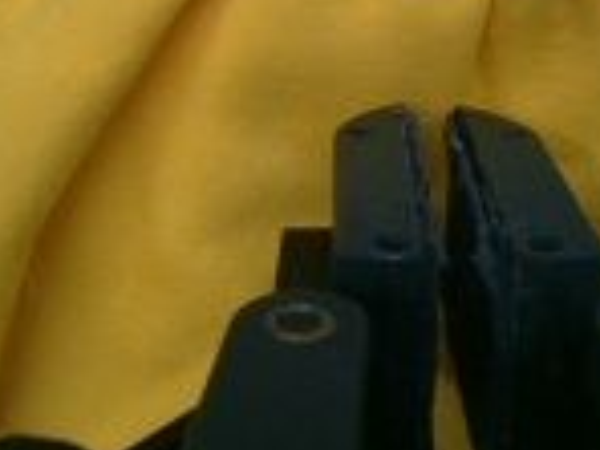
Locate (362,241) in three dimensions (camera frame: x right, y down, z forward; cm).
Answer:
(0.6, 0.1, 7.7)

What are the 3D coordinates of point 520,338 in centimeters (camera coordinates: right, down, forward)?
(1.9, 0.9, 7.5)

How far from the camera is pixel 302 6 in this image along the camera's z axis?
0.341 ft

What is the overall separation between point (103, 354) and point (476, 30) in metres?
0.057

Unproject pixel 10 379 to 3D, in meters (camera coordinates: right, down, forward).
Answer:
(-0.032, 0.017, 0.103)

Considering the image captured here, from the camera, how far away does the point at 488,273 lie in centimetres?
8.0

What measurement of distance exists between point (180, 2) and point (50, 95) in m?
0.019

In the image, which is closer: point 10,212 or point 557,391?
point 557,391

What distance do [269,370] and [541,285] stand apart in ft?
0.080

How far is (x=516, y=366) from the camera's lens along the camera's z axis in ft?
0.247

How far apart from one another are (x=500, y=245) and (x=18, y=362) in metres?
0.057

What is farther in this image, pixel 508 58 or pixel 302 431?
pixel 508 58

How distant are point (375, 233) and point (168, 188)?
0.033 meters

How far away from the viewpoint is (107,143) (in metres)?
0.104

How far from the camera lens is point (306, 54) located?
4.04 inches

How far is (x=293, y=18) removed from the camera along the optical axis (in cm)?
10.3

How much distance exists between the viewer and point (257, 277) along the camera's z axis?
99mm

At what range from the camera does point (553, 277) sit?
0.074 metres

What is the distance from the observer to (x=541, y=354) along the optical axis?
0.075 m

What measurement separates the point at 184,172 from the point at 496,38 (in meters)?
0.041
